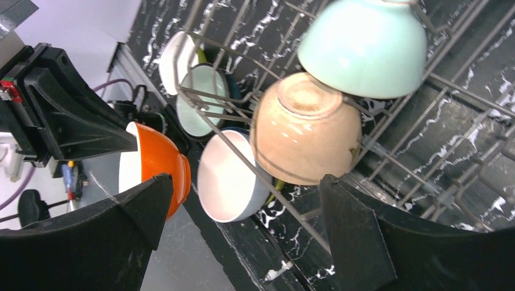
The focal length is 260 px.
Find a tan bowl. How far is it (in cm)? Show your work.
Location: (306, 124)
Edges: (257, 108), (354, 157)
Span in pixels = √((354 − 257)² + (157 − 108)²) = 109 px
Actual span ≈ 10.1 cm
Distance from the camera = focal length × actual span ÷ span in pixels = 260 × 10.1 ÷ 109 = 24.1 cm
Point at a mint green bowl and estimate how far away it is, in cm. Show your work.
Location: (364, 45)
Edges: (298, 49), (426, 49)
Span in pixels = 426 − 298 = 128 px
Actual span ≈ 10.7 cm
Distance from the camera = focal length × actual span ÷ span in pixels = 260 × 10.7 ÷ 128 = 21.7 cm
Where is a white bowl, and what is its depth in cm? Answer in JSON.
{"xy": [233, 192], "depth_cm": 32.9}
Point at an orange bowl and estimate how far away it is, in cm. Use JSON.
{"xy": [158, 159], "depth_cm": 23.4}
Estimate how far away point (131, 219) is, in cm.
10.1
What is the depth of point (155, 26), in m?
0.605
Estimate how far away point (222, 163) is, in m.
0.353
